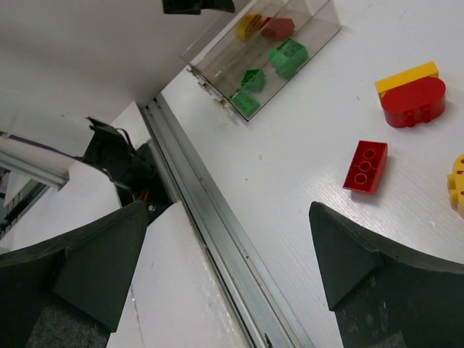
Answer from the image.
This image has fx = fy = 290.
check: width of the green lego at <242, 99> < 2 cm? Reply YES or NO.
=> NO
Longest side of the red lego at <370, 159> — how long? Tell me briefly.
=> It's about 6.1 cm long.
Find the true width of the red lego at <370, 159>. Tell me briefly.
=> That'd be about 3.4 cm.
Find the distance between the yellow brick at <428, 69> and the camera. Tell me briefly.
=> Around 32.0 cm.
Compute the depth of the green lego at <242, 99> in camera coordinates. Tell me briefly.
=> It's about 45.9 cm away.
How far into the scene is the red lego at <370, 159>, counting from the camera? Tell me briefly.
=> Roughly 32.1 cm from the viewpoint.
